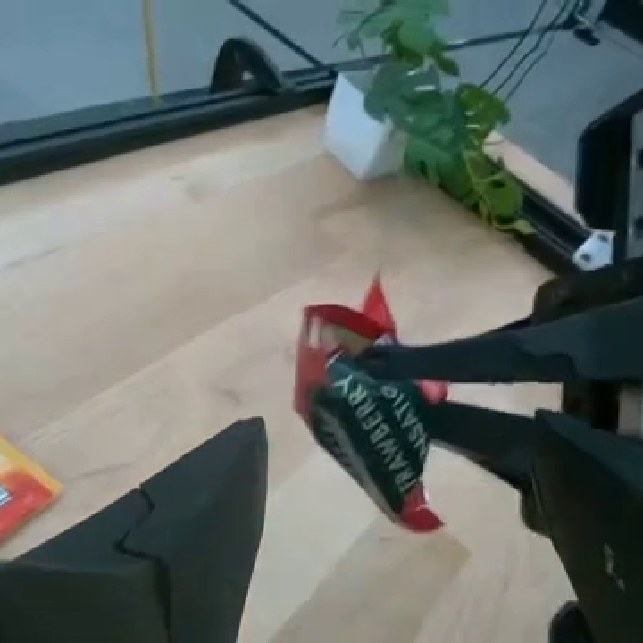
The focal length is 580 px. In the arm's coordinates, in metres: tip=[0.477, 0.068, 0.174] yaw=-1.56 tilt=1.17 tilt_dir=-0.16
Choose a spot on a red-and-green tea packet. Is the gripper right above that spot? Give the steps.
Red-and-green tea packet: at (370, 415)
Spot straight below the gripper: (354, 478)
Gap right in the image ≈ 0.000 m
Gap up in the image ≈ 0.010 m
Image right, in the arm's axes = (cos(yaw), sin(yaw)) = (cos(-1.56), sin(-1.56)) = (0.011, -1.000)
Image up, in the arm's axes = (-sin(yaw), cos(yaw)) = (1.000, 0.011)
Move = gap right × image right + gap up × image up = 0.000 × (0.011, -1.000) + 0.010 × (1.000, 0.011) = (0.010, 0.000) m
Goal = tip + move = (0.477, 0.068) + (0.010, 0.000) = (0.487, 0.068) m
Distance to move = √(0.010² + 0.000²) = 0.010 m
Lined up (within 0.02 m)? 0.010 < 0.02, so yes
